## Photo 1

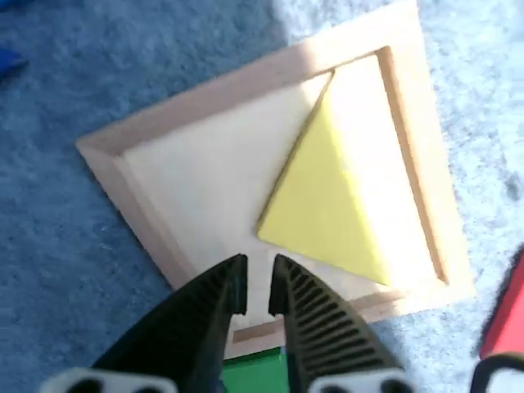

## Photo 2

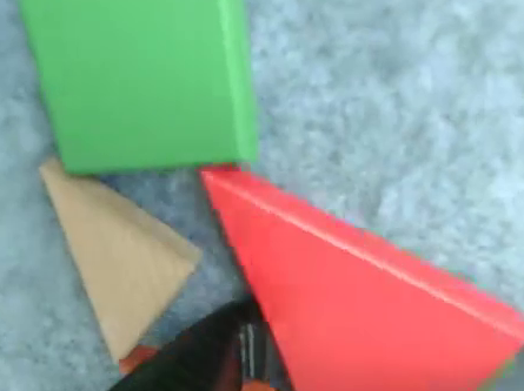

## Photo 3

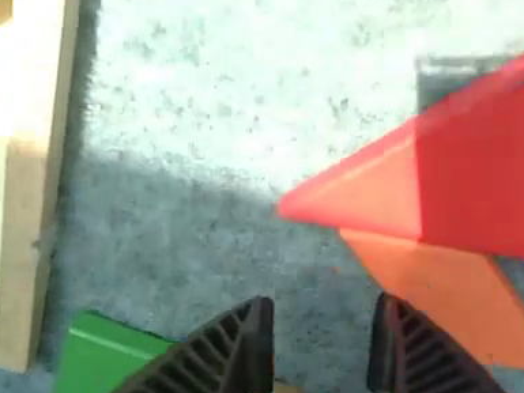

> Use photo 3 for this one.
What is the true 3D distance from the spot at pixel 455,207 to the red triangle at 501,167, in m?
0.014 metres.
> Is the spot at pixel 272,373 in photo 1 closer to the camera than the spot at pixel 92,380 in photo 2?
No.
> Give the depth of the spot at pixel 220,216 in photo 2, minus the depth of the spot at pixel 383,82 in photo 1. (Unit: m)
-0.030 metres.
